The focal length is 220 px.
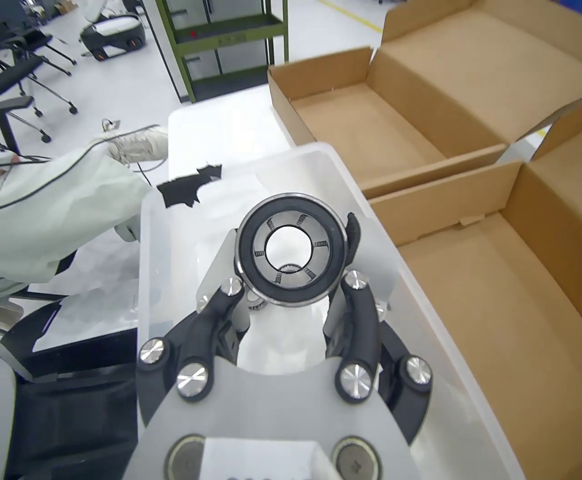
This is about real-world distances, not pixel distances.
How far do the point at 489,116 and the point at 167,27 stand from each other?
1476mm

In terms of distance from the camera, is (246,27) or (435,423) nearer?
(435,423)

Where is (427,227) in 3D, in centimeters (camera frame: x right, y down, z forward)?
(16.5, -0.2, 24.2)

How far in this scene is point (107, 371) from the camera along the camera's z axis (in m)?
0.553

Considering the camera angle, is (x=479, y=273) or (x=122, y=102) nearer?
(x=479, y=273)

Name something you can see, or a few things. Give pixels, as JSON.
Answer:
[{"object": "large bearing", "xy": [293, 211]}, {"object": "clear bin", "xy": [150, 255]}]

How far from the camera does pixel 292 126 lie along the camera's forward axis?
346 mm

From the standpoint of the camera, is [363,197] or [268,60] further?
[268,60]

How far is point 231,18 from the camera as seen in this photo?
4.095ft

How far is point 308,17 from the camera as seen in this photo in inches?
88.51

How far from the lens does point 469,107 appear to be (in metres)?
0.270

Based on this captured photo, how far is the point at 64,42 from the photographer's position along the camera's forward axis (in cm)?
260.5

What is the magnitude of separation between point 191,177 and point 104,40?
335.3cm

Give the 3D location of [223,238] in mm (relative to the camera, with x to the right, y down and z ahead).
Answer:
(-80, 12, 286)

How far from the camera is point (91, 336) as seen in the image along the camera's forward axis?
18.15 inches

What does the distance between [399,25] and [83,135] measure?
6.734 feet

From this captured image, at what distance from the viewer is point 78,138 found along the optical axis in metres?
1.495

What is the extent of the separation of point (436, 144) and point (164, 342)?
414 millimetres
